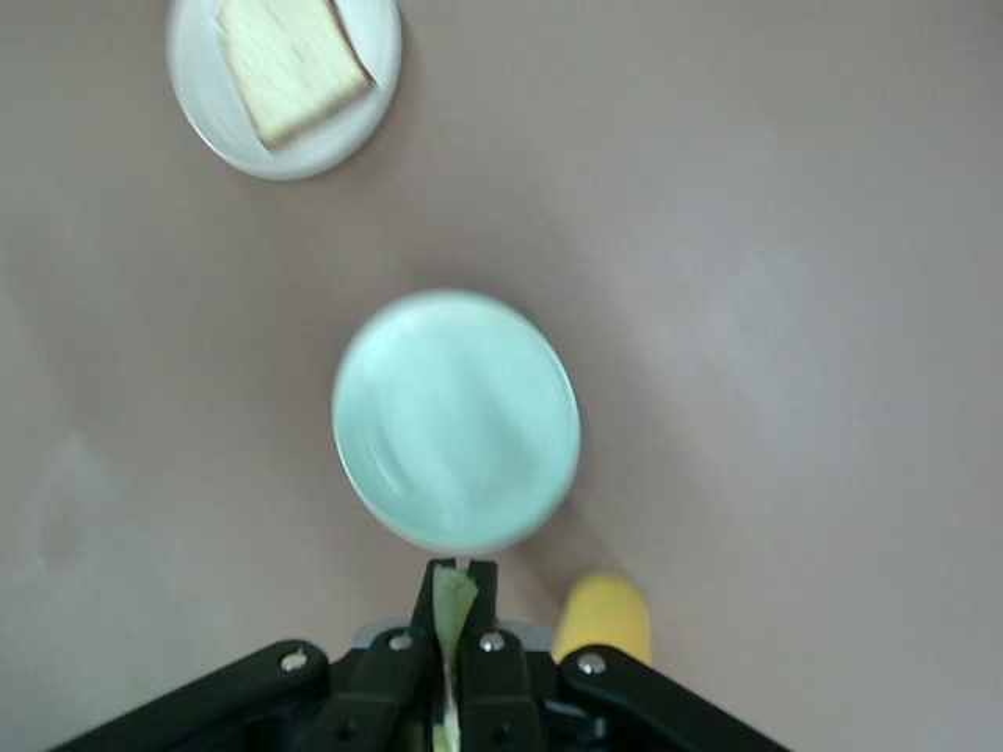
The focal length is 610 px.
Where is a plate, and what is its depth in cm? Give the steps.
Pixel: (455, 411)
Edges: (396, 303), (515, 541)
Span in the image = √((515 - 396)² + (541 - 303)²) = 266 px
Physical span ≈ 20.6 cm
Depth = focal length · physical span / span in the image = 610 · 20.6 / 266 = 47.2 cm
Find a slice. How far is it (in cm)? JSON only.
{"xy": [298, 69], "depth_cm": 48.1}
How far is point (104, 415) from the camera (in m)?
0.57
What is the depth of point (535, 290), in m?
0.47
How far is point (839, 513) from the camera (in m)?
0.44
